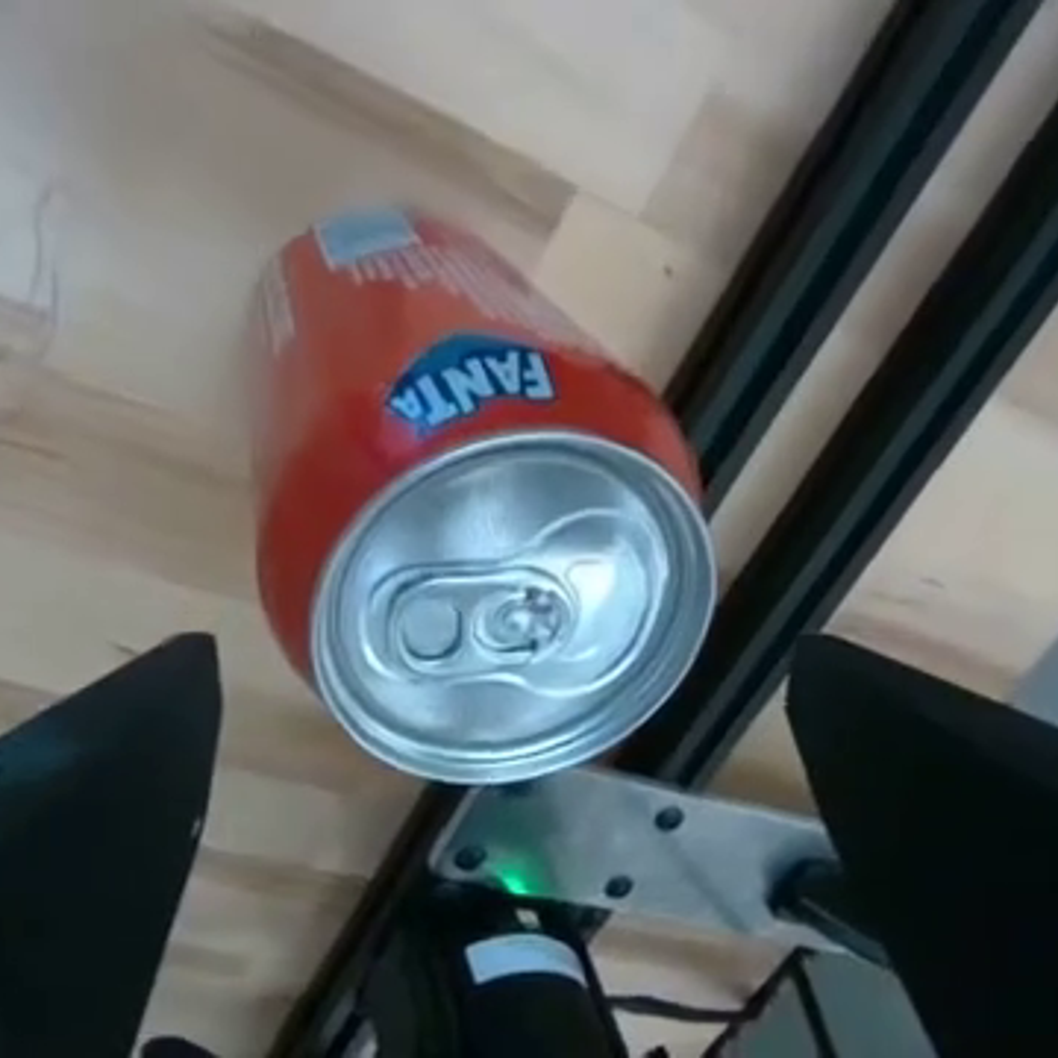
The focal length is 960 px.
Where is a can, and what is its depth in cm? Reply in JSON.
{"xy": [486, 539], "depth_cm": 12.5}
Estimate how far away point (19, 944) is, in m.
0.064
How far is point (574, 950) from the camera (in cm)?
28.2
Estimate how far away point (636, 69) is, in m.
0.213
